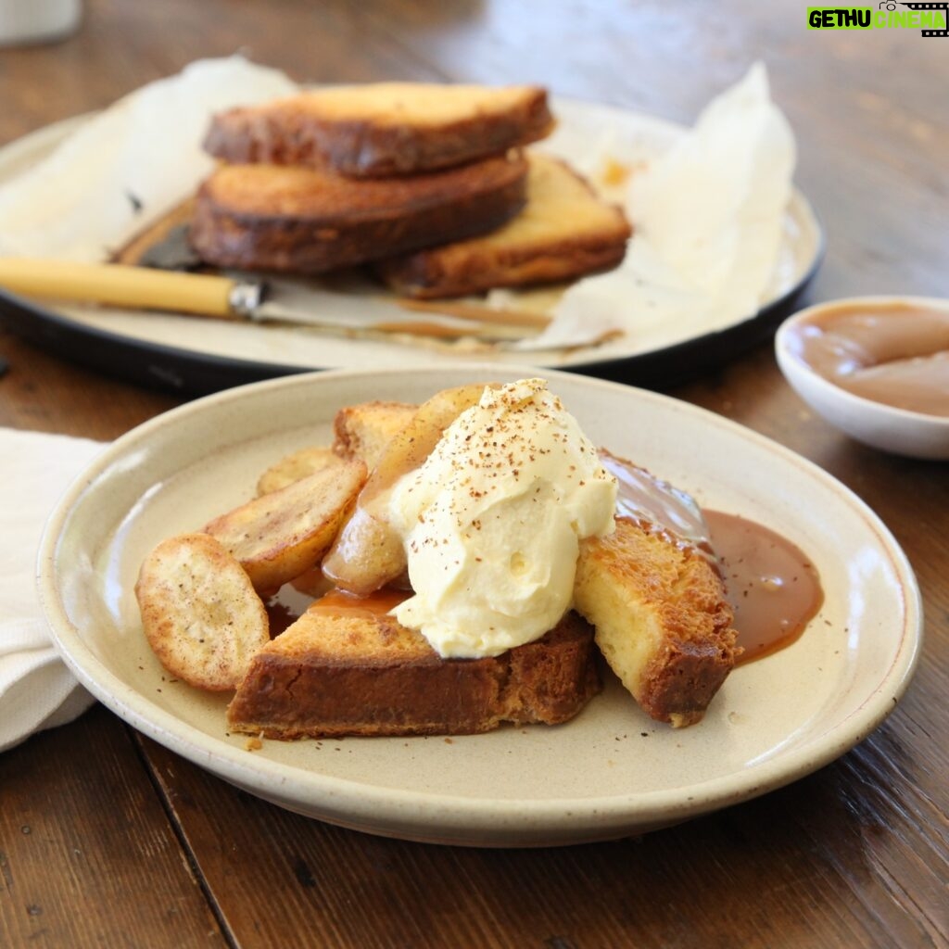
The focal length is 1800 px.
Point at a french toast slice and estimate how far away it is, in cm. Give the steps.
Pixel: (404, 679)
Opposite edges: (239, 685), (598, 676)
Size in the image = √((598 − 239)² + (685 − 676)²) = 359 px
True size ≈ 8.8 cm
Depth = focal length × true size ÷ size in the image = 1800 × 8.8 ÷ 359 = 44.1 cm
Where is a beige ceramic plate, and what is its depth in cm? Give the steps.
Pixel: (504, 762)
Opposite edges: (39, 569), (909, 676)
Size in the image = √((909 − 39)² + (676 − 569)²) = 877 px
True size ≈ 22.4 cm
Depth = focal length × true size ÷ size in the image = 1800 × 22.4 ÷ 877 = 46.0 cm
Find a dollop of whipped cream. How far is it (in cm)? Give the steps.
Pixel: (499, 521)
Opposite edges: (449, 656), (545, 383)
Size in the image = √((545 − 449)² + (656 − 383)²) = 289 px
True size ≈ 7.2 cm
Depth = focal length × true size ÷ size in the image = 1800 × 7.2 ÷ 289 = 44.8 cm
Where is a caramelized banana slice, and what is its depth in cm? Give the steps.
Pixel: (368, 519)
Opposite edges: (344, 588), (460, 386)
Size in the image = √((460 − 344)² + (588 − 386)²) = 233 px
True size ≈ 6.1 cm
Depth = focal length × true size ÷ size in the image = 1800 × 6.1 ÷ 233 = 47.1 cm
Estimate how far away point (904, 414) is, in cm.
58.0
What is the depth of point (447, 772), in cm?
43.5
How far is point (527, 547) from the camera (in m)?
0.443
